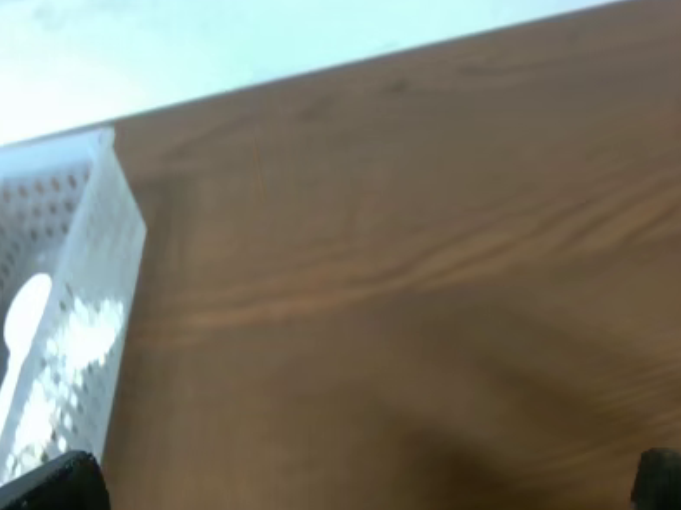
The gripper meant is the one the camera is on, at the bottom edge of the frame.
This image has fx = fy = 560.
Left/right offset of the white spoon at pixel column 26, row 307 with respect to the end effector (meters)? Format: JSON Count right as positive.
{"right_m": -0.252}
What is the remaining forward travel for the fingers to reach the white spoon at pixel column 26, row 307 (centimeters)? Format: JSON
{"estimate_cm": 30.3}
